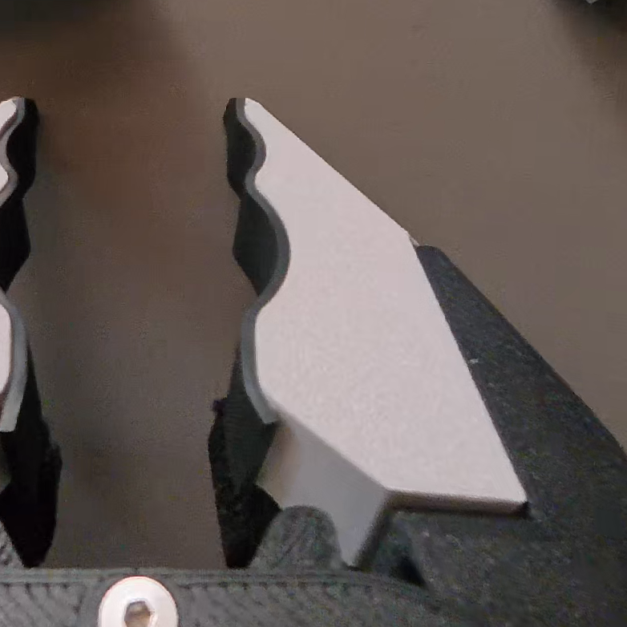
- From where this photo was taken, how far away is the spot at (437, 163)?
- 16 centimetres
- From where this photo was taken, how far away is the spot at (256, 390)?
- 8 centimetres
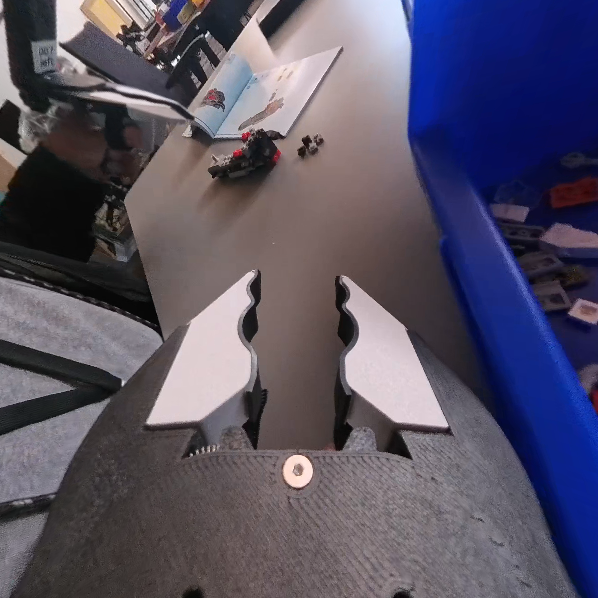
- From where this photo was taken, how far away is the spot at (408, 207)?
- 17 centimetres
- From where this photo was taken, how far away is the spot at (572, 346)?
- 10 centimetres
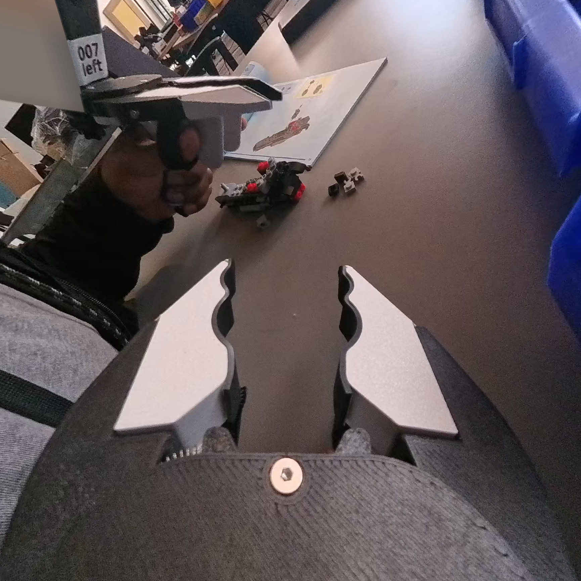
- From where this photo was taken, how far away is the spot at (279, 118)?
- 34 centimetres
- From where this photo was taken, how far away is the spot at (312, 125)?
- 28 centimetres
